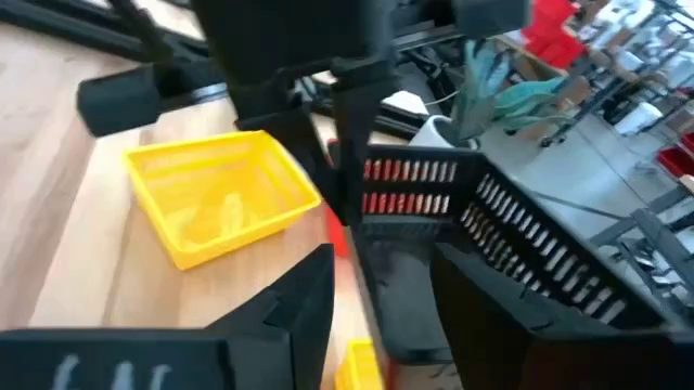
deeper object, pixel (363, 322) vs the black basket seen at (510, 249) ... pixel (363, 322)
